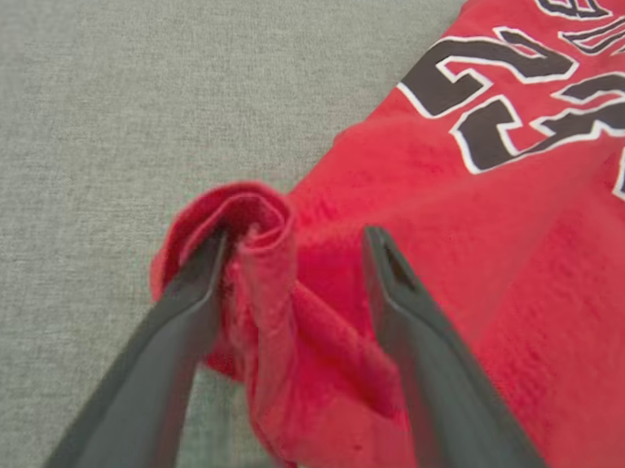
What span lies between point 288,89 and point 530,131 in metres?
0.103

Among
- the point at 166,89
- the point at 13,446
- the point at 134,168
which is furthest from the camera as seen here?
the point at 166,89

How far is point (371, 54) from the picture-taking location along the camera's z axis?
0.685 feet

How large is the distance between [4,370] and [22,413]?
15 mm

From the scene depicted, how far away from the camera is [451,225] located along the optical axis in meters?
0.127

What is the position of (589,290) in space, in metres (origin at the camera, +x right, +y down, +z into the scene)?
(0.093, 0.019, 0.140)

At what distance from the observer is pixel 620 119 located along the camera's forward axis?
0.483 feet

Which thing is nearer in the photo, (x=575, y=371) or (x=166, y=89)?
(x=575, y=371)

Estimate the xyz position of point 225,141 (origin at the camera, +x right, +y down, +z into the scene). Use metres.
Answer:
(-0.037, -0.040, 0.166)

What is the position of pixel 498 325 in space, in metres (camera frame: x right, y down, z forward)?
(0.060, 0.030, 0.134)

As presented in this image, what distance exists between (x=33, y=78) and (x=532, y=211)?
21.2 centimetres

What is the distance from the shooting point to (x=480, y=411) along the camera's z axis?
0.217ft

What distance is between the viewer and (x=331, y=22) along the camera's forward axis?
220 mm

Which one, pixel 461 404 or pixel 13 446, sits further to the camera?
pixel 13 446

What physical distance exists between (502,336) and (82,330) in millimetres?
135

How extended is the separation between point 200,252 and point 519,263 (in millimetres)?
103

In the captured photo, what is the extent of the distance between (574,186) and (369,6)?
0.165 metres

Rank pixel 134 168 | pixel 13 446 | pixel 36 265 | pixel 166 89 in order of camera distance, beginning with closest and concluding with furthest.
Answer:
pixel 13 446, pixel 36 265, pixel 134 168, pixel 166 89

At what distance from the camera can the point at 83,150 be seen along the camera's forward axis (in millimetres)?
154

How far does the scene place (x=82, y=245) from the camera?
5.37 inches

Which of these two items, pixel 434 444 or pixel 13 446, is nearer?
pixel 434 444

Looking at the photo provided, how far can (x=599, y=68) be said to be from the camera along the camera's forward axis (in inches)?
6.88

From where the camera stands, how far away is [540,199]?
0.438 ft
